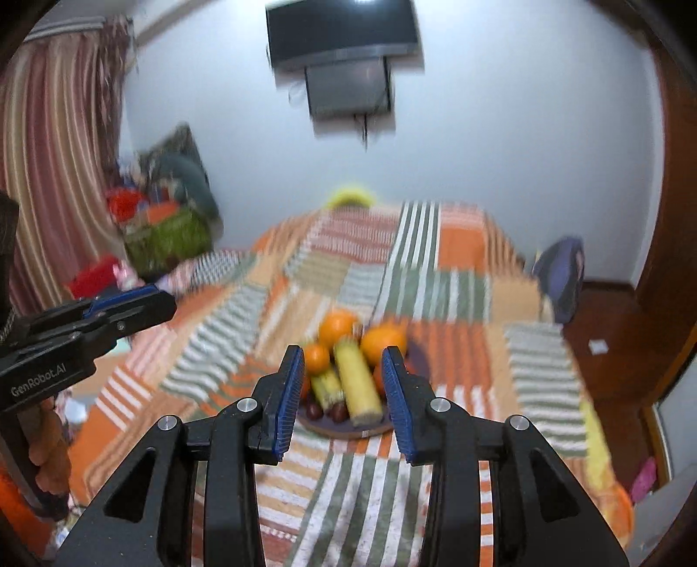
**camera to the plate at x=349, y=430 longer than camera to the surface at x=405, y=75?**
No.

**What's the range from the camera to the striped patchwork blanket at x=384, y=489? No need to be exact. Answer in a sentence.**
The depth at the striped patchwork blanket at x=384, y=489 is 207 mm.

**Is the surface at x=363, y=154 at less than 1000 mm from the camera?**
No.

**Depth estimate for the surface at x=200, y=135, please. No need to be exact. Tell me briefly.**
The depth at the surface at x=200, y=135 is 1301 mm.

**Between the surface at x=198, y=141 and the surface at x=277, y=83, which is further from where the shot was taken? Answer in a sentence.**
Depth comparison of the surface at x=277, y=83 and the surface at x=198, y=141: the farther is the surface at x=198, y=141.

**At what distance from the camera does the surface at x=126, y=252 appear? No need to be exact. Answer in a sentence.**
The surface at x=126, y=252 appears at a camera distance of 1323 mm.

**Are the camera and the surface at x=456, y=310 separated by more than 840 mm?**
No.

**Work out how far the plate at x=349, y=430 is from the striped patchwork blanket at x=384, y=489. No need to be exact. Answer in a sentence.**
The distance of the plate at x=349, y=430 from the striped patchwork blanket at x=384, y=489 is about 80 mm.

